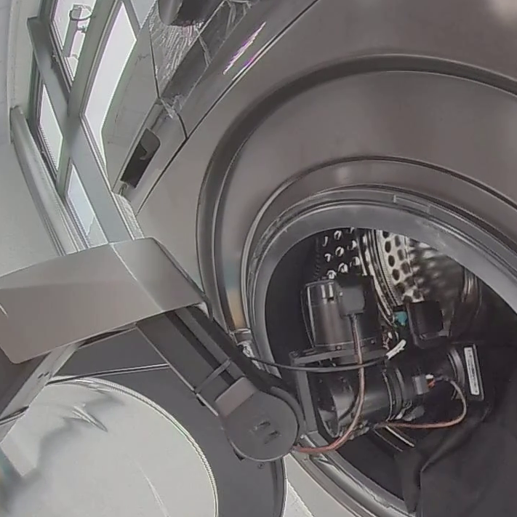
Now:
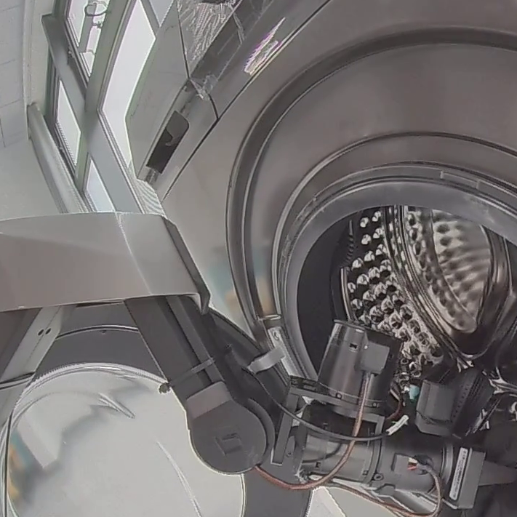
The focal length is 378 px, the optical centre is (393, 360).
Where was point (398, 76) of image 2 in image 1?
[352, 102]
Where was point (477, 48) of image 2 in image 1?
[426, 76]
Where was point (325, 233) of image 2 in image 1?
[289, 251]
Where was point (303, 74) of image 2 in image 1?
[265, 98]
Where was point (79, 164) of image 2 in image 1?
[61, 169]
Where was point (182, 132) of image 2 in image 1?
[154, 148]
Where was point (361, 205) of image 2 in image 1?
[322, 226]
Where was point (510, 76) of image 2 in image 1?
[458, 104]
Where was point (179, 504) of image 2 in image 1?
[154, 514]
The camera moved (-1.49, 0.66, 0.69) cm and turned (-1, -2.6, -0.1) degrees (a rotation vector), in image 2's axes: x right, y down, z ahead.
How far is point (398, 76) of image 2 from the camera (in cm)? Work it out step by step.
In image 1: (352, 102)
Lens distortion: too large to triangulate
Estimated depth ≈ 15.9 cm
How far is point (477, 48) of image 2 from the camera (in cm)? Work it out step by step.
In image 1: (426, 76)
Lens distortion: too large to triangulate
Estimated depth ≈ 13.0 cm
